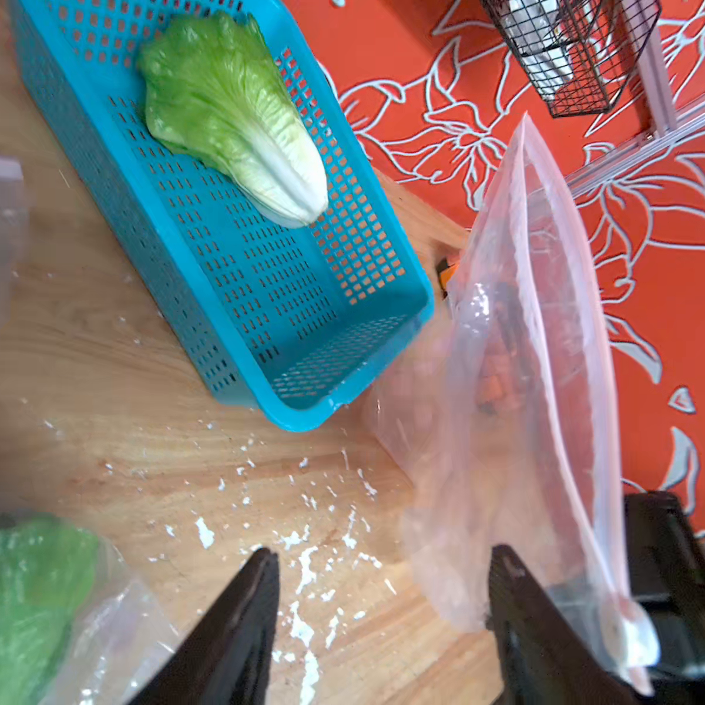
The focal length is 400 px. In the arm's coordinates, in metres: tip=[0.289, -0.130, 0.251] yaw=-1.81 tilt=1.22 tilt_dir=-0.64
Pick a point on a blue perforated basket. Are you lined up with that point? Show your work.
Blue perforated basket: at (301, 293)
Where the gripper would land if lowered straight down: (88, 594)
Error right in the image ≈ 0.107 m
Error up in the image ≈ 0.266 m
Image right, in the arm's axes = (cos(yaw), sin(yaw)) = (cos(-1.81), sin(-1.81)) = (-0.237, -0.972)
Image up, in the arm's axes = (-sin(yaw), cos(yaw)) = (0.972, -0.237)
Move = error right · image right + error up · image up = 0.107 · (-0.237, -0.972) + 0.266 · (0.972, -0.237) = (0.233, -0.167) m
Goal = tip + move = (0.289, -0.130) + (0.233, -0.167) = (0.522, -0.297) m
Distance to move = √(0.233² + (-0.167)²) = 0.287 m
Lined up (within 0.02 m)? 0.287 ≥ 0.02, so no
